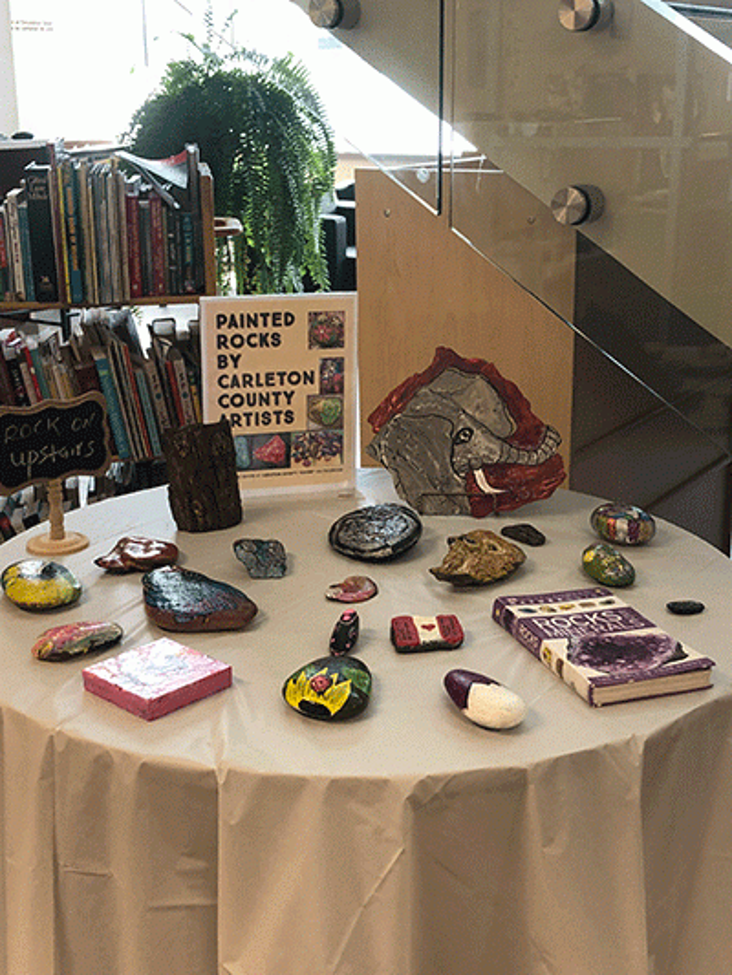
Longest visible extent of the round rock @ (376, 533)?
0.11 m
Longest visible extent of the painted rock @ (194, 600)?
0.12 m
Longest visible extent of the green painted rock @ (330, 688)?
0.08 m
